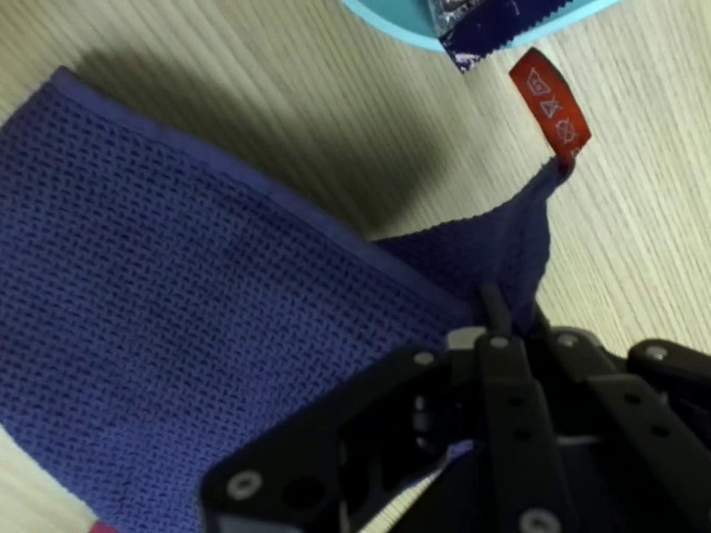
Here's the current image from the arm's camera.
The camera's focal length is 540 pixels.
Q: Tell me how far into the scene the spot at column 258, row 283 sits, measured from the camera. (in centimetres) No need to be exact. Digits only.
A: 20
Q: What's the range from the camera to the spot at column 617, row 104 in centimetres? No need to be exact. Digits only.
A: 22
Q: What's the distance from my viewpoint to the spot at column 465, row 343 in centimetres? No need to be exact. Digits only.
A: 13
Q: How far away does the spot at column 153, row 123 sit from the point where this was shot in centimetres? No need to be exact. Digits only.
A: 21
